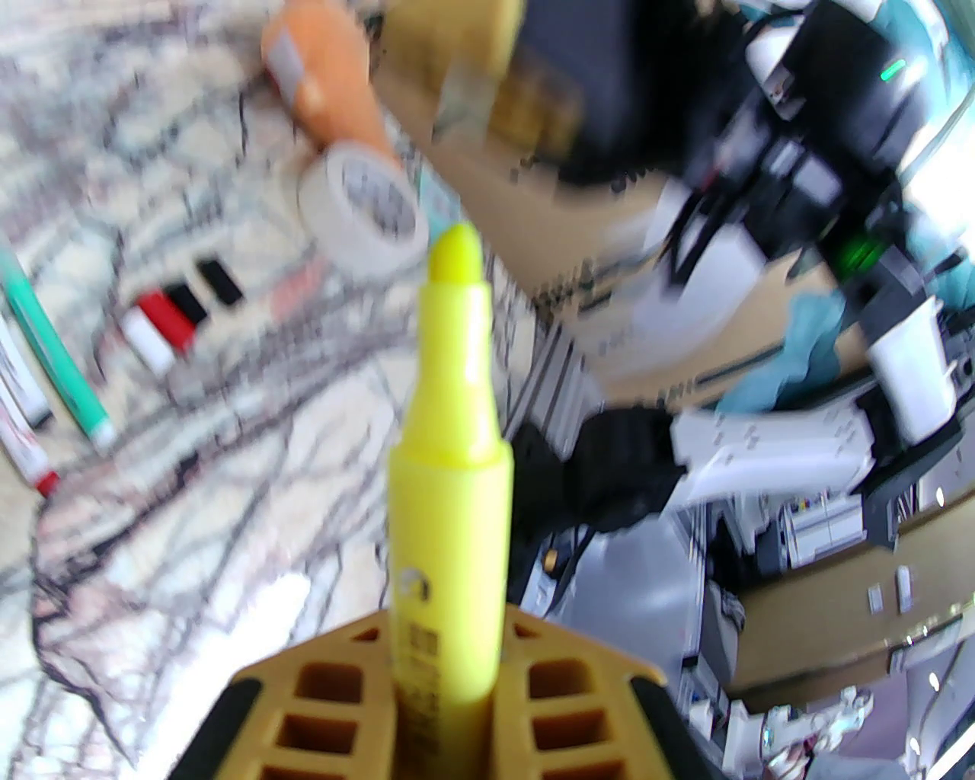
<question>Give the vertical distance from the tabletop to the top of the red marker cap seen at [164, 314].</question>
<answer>0.6 inches</answer>
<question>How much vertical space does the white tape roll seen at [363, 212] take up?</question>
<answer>1.4 inches</answer>
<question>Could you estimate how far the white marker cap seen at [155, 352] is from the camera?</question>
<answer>9.1 inches</answer>
